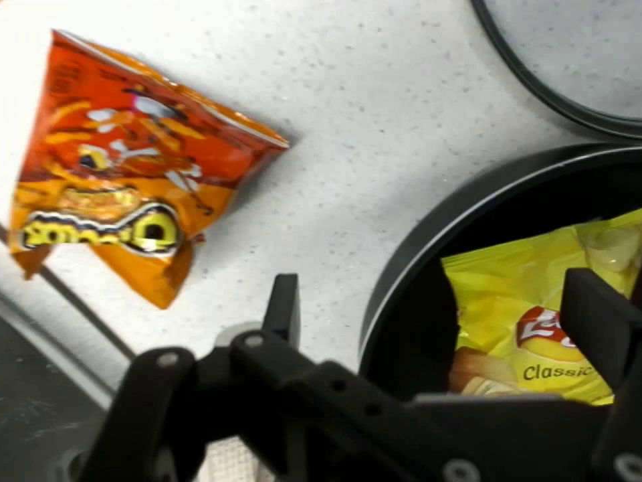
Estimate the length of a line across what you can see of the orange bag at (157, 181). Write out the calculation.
Physical span ≈ 9.5 cm
Edge pixels: (27, 150), (230, 199)
Span in the image = √((230 − 27)² + (199 − 150)²) = 209 px
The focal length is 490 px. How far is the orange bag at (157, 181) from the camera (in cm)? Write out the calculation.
Distance from the camera = focal length × physical span / span in the image = 490 × 9.5 / 209 = 22.3 cm
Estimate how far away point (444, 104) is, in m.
0.27
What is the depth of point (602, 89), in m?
0.28
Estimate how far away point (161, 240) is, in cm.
21.5
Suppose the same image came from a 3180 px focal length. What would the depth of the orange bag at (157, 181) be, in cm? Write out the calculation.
Distance from the camera = focal length × physical span / span in the image = 3180 × 9.5 / 209 = 144.5 cm
